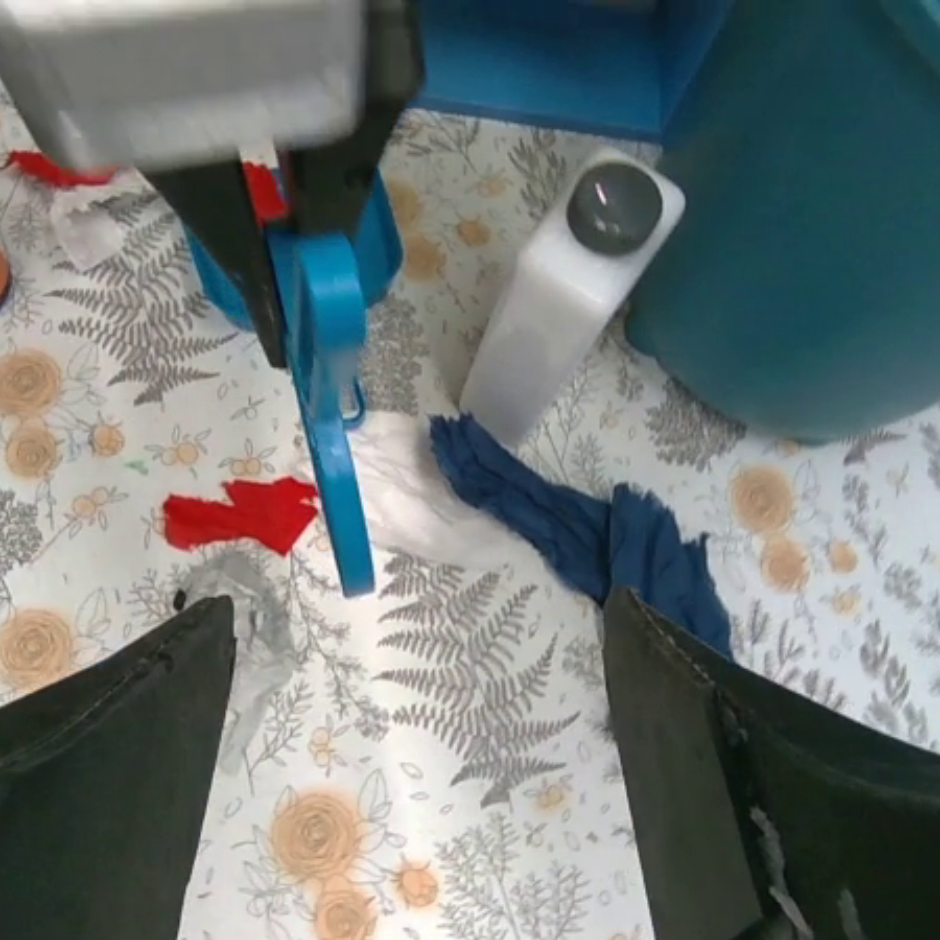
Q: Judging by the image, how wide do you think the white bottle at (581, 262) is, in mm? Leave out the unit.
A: 43
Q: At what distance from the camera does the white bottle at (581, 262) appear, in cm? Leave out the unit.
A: 32.4
